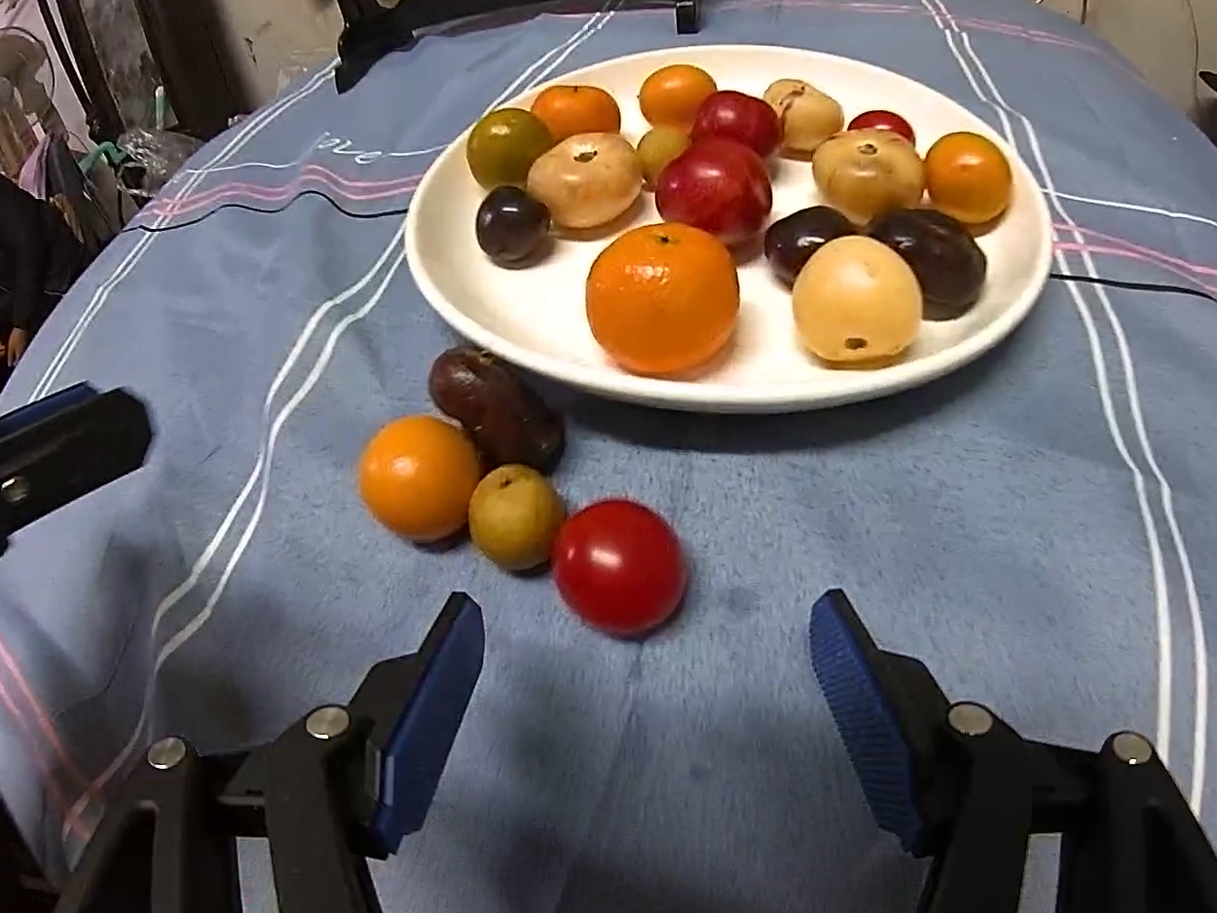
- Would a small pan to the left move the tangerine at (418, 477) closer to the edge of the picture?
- No.
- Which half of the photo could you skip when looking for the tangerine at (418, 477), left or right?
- Right.
